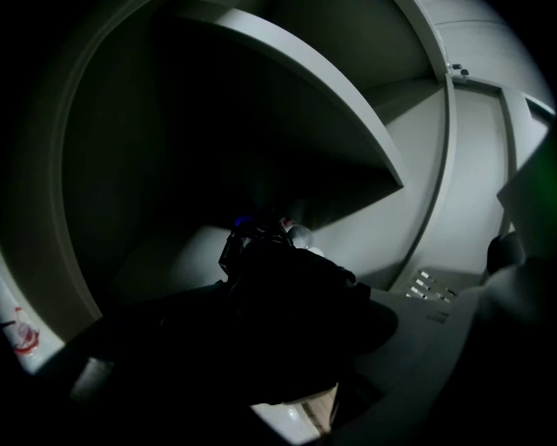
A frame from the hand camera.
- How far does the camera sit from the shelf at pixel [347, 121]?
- Approximately 9.4 cm.
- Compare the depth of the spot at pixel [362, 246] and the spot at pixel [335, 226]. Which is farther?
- That would be the spot at pixel [335, 226].
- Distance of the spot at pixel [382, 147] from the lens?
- The camera is 9.5 cm from the spot at pixel [382, 147].
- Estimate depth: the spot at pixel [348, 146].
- Looks like 13.7 cm.
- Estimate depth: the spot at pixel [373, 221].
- Depth: 16.8 cm.
